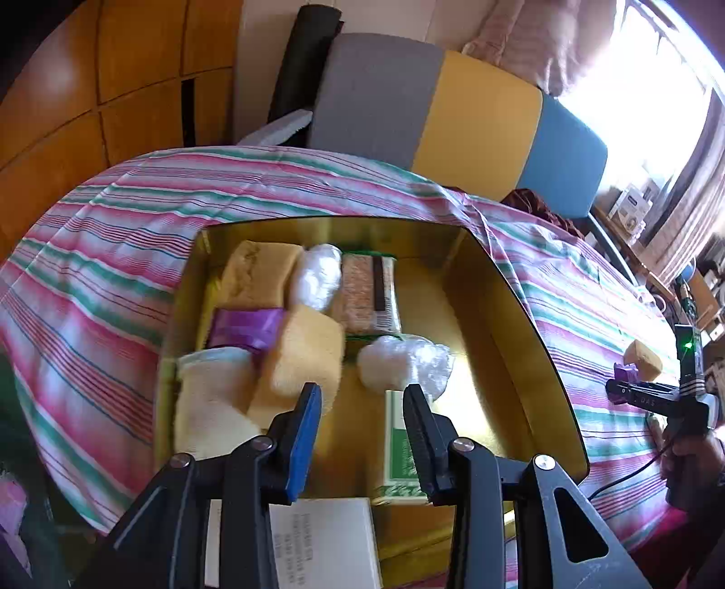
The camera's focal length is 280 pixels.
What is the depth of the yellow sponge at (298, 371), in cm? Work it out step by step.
Real size ≈ 4.8 cm
Edges: (264, 360), (338, 385)
Apparent size = √((338 − 264)² + (385 − 360)²) = 78 px
Distance from the camera = focal length × real size ÷ apparent size = 280 × 4.8 ÷ 78 = 17.2 cm
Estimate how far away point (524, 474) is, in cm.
6.5
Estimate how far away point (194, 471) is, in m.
0.059
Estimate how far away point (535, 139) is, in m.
0.677
